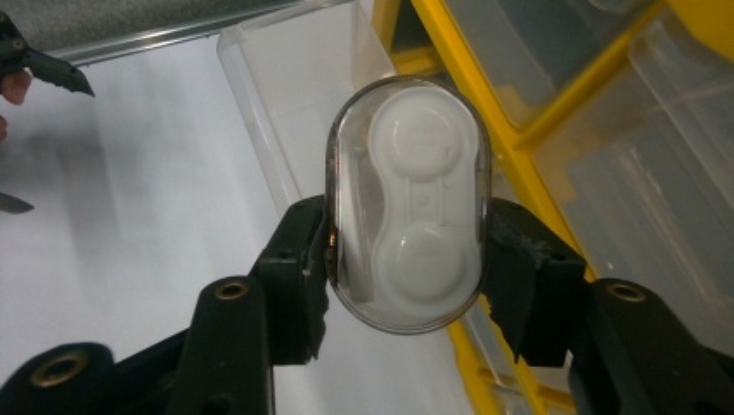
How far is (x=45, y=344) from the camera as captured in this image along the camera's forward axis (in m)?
0.316

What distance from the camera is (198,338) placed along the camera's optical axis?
0.188 ft

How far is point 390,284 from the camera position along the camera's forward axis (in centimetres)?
7.9

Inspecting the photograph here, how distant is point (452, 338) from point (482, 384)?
42 mm

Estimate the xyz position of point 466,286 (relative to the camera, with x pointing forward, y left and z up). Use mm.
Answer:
(78, -21, -16)

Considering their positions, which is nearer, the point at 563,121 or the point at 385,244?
the point at 385,244

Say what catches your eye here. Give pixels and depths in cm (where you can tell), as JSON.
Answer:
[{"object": "yellow drawer organizer", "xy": [511, 130], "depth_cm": 16.5}, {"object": "clear oval case", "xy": [407, 203]}]

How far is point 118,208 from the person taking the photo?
35.5cm

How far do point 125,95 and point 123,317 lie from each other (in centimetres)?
22.6

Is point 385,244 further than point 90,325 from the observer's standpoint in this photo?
No

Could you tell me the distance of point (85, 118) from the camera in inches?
14.92

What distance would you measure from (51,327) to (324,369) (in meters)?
0.238

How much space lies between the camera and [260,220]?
1.192ft

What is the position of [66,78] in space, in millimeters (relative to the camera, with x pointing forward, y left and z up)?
(272, 218, 95)

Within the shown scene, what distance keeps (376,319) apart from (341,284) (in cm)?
1.1

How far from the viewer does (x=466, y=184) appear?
3.07 inches

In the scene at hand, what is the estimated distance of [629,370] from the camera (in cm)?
5.2

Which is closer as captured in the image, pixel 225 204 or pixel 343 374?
pixel 343 374
